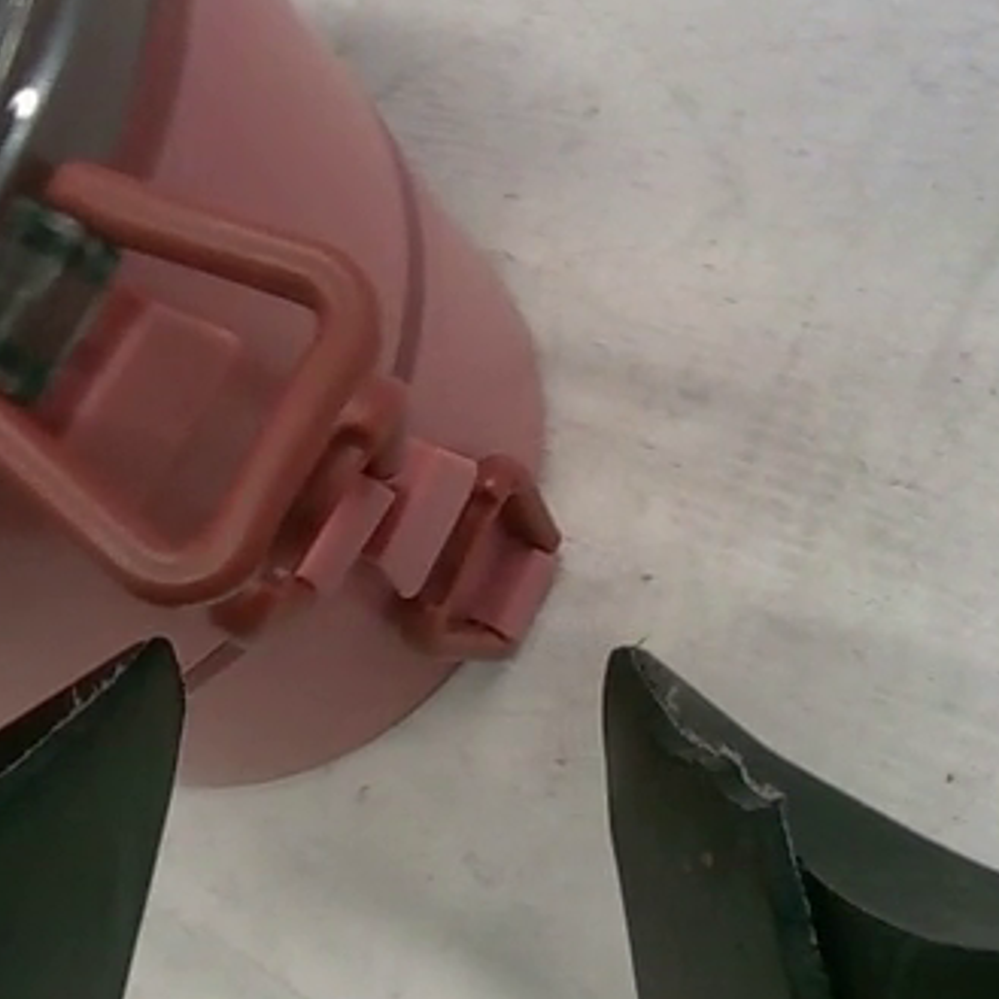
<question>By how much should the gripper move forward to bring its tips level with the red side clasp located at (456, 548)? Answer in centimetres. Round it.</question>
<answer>~5cm</answer>
